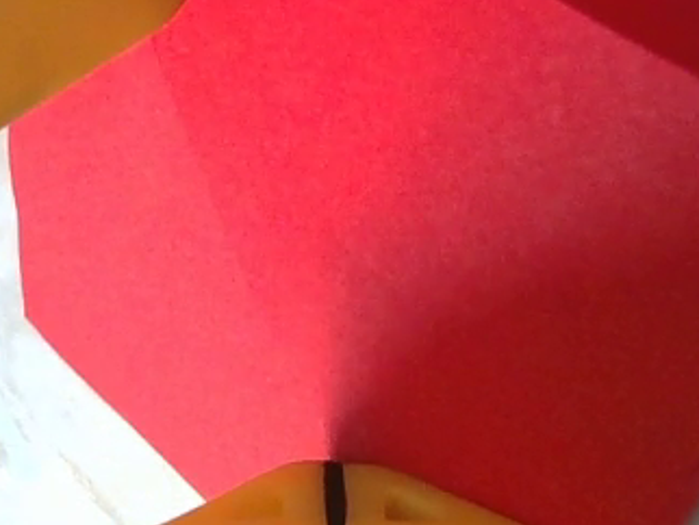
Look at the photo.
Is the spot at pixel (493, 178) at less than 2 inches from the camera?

no

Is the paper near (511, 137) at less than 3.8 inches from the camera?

yes

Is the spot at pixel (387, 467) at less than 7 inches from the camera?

yes

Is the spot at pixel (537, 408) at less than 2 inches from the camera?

no

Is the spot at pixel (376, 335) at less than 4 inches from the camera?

yes

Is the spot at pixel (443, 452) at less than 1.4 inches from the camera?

no

